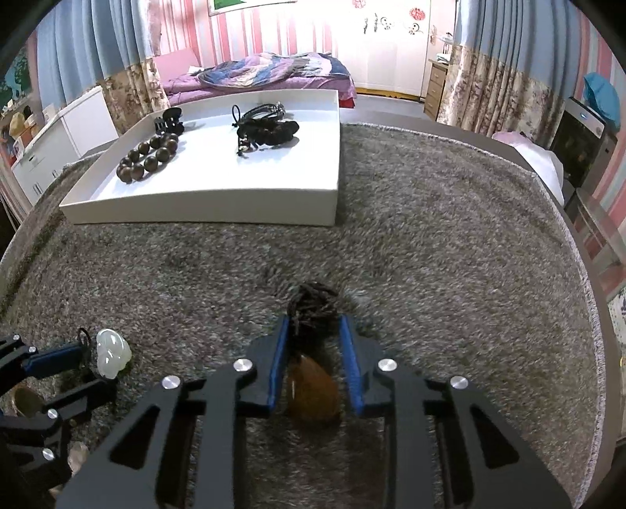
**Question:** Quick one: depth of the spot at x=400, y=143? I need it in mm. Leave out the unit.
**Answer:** 251

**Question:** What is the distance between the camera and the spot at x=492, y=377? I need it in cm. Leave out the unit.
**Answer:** 10.1

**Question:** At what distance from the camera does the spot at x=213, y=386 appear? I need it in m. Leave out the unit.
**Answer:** 0.065

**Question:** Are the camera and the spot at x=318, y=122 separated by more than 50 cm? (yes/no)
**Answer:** No.

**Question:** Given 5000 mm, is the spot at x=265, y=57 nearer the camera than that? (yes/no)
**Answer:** Yes.

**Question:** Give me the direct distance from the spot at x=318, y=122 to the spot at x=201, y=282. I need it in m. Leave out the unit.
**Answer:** 0.246

